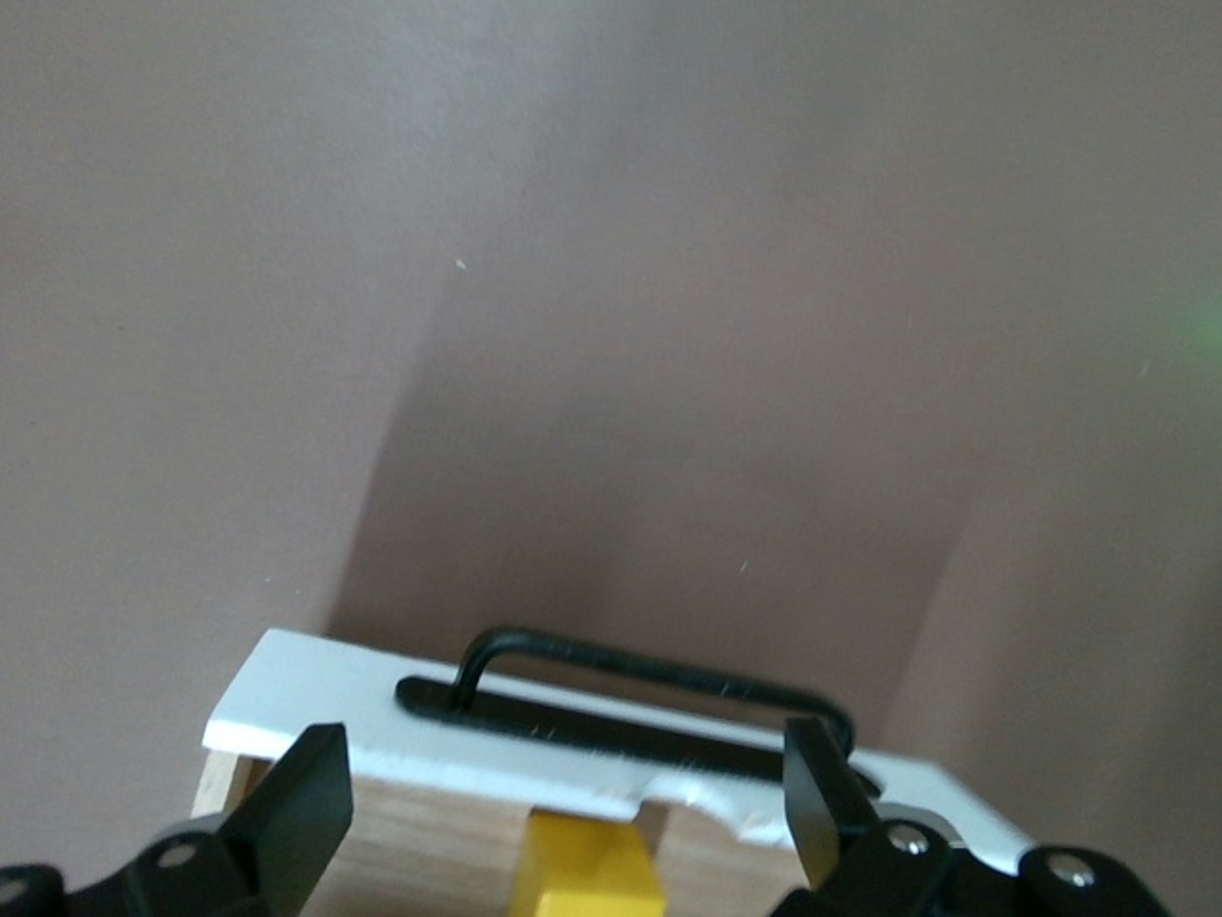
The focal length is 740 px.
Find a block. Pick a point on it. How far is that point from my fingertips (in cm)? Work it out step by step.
Where the fingertips would meet: pixel (567, 730), depth ≈ 16.4 cm
Block: pixel (589, 870), depth ≈ 28.0 cm
Ahead = object depth − fingertip depth = 28.0 − 16.4 = 11.6 cm
Right of the fingertips ≈ 0.1 cm
Down from the fingertips ≈ 9.6 cm
Straight-line distance = √(ahead² + right² + down²) = √(11.6² + 0.1² + 9.6²) = 15.1 cm
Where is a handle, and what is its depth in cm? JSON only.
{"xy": [631, 669], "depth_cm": 28.2}
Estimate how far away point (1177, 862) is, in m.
0.55
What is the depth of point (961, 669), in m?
0.49
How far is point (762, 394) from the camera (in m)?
0.43
